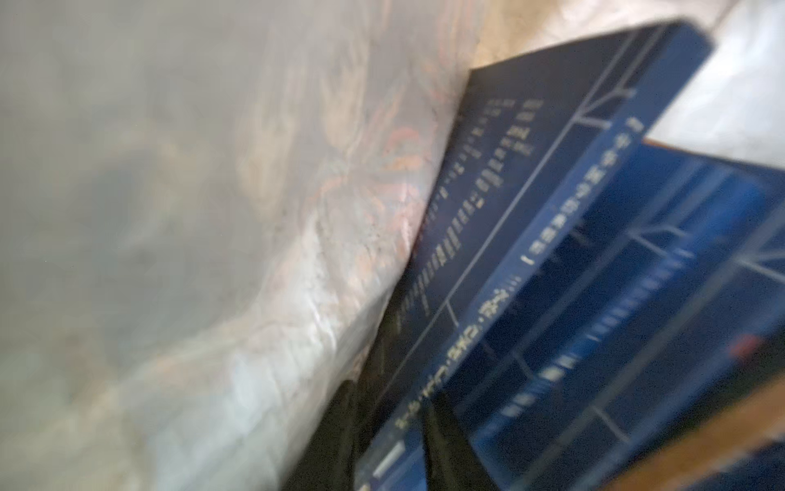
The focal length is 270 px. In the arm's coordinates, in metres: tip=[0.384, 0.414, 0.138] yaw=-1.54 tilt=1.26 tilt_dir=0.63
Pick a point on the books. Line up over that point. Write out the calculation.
Books: pixel (530, 203)
Spot straight below the gripper: (391, 397)
Offset right in the picture ≈ 0.059 m
Offset up in the picture ≈ 0.043 m
Picture right, in the arm's axes = (cos(yaw), sin(yaw)) = (cos(-1.54), sin(-1.54)) = (0.031, -1.000)
Picture up, in the arm's axes = (-sin(yaw), cos(yaw)) = (1.000, 0.031)
Move = offset right × picture right + offset up × picture up = 0.059 × (0.031, -1.000) + 0.043 × (1.000, 0.031) = (0.045, -0.058) m
New position = tip + move = (0.384, 0.414) + (0.045, -0.058) = (0.429, 0.356) m
Distance to move = √(0.045² + (-0.058)²) = 0.073 m
Already lined up (within 0.02 m)? 0.073 ≥ 0.02, so no
